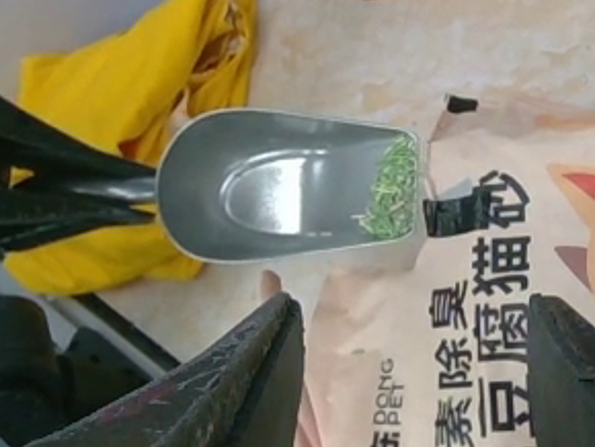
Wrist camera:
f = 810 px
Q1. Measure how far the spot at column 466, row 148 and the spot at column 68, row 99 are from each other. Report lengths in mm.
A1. 466

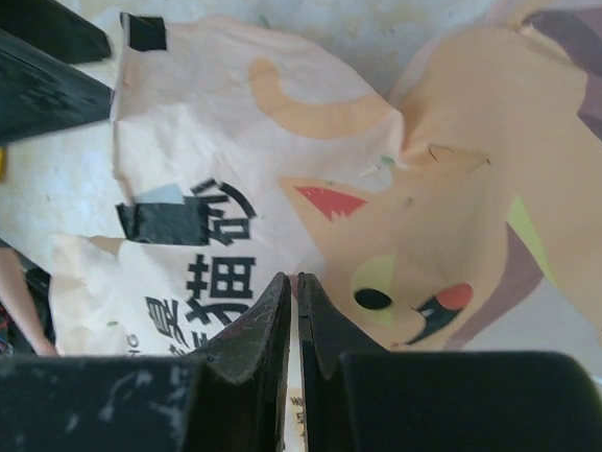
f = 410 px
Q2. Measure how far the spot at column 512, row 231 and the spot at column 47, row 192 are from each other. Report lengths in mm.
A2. 380

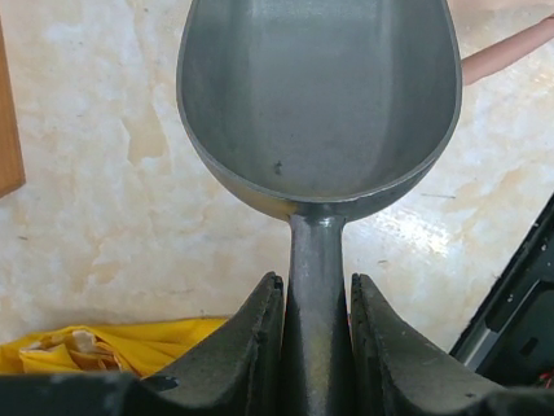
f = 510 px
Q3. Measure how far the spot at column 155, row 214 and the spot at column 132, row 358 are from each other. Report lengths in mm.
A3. 102

